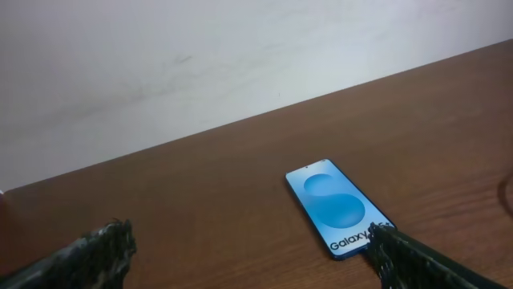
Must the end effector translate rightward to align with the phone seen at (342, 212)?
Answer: Yep
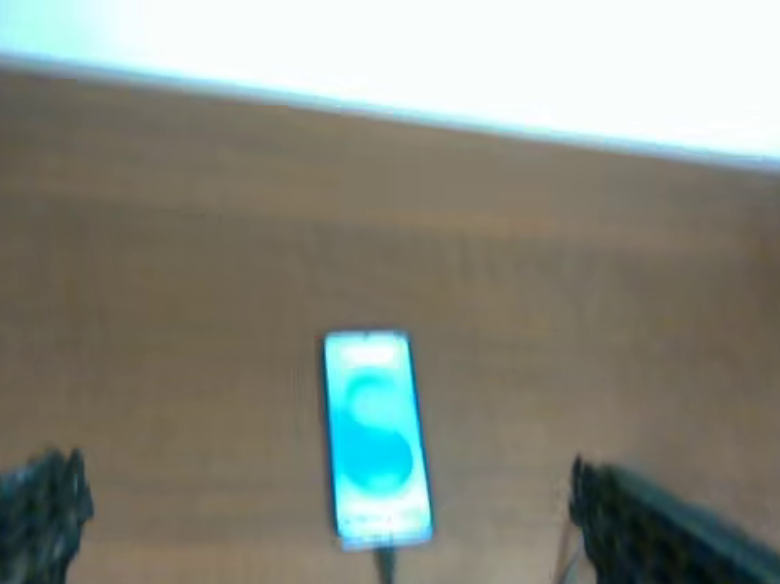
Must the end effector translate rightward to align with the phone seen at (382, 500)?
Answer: Yep
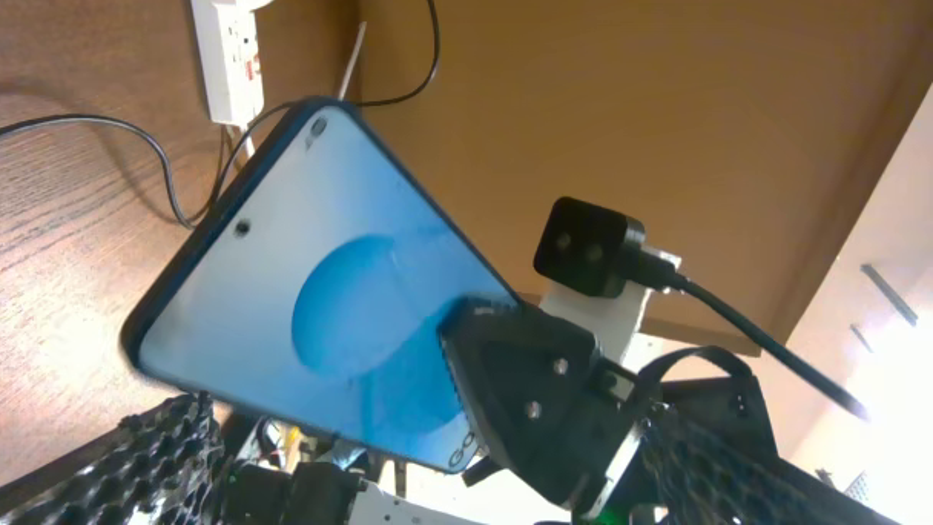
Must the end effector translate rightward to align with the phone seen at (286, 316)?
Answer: Nope
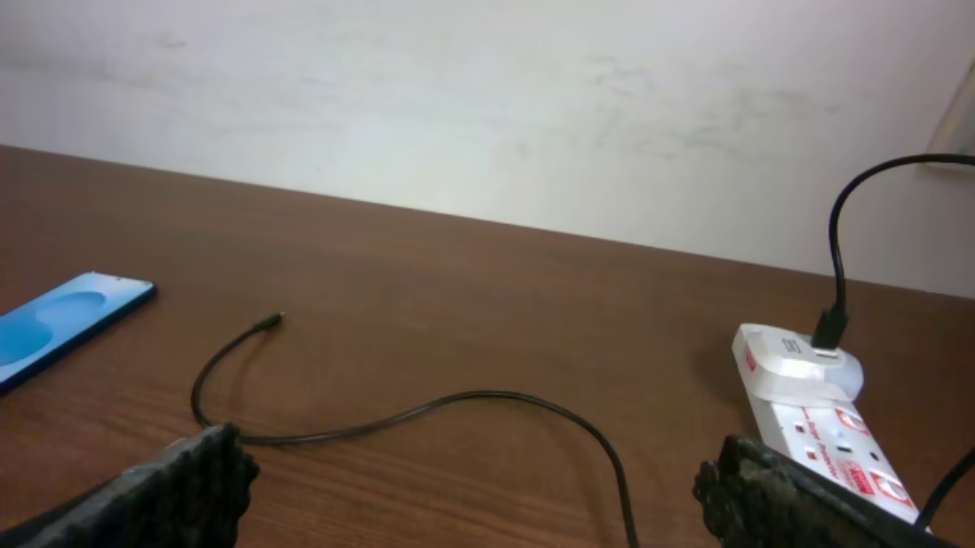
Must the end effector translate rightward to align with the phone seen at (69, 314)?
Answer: Nope
